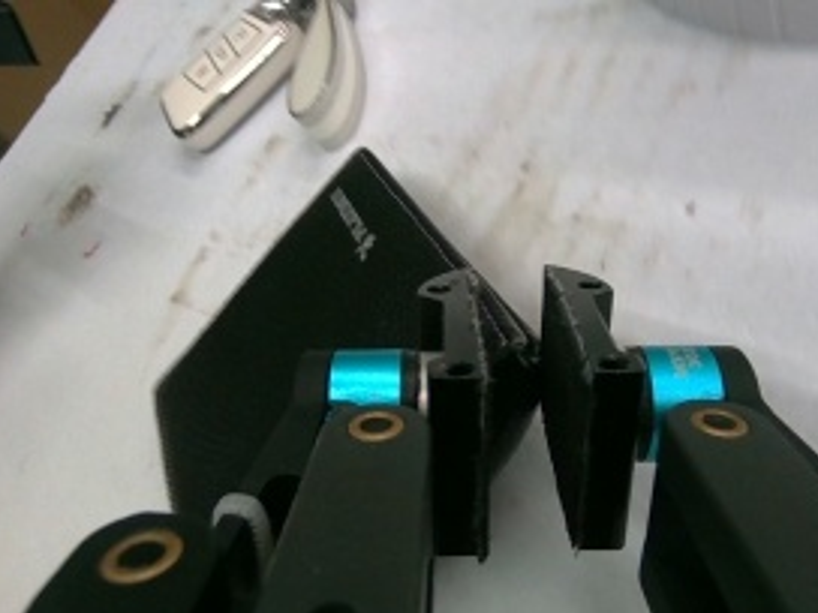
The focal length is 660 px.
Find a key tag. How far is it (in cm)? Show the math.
Position in the image: (326, 82)
Endpoints: (293, 75), (365, 75)
Size in the image = 365 − 293 = 72 px
Actual size ≈ 2.5 cm
Depth = focal length × actual size ÷ size in the image = 660 × 2.5 ÷ 72 = 22.9 cm
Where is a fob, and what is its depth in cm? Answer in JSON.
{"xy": [233, 73], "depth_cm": 25.7}
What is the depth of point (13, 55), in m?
0.270
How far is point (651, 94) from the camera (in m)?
0.159
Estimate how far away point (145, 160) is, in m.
0.310
